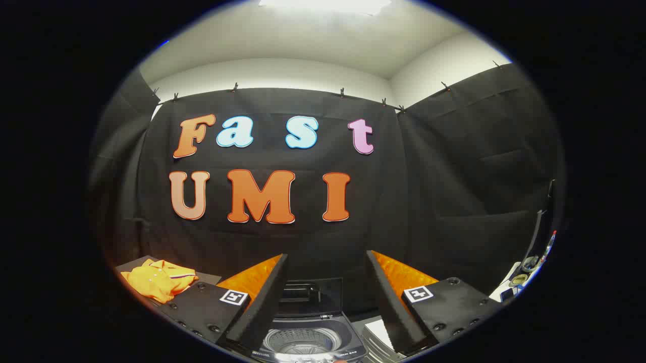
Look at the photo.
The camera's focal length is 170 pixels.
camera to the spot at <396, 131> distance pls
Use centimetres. 125.8 cm
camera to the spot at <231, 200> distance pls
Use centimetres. 78.7 cm
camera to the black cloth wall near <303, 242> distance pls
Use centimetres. 87.7 cm
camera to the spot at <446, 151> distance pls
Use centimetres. 88.5 cm
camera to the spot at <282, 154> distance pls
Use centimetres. 91.7 cm
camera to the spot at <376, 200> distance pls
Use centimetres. 106.5 cm
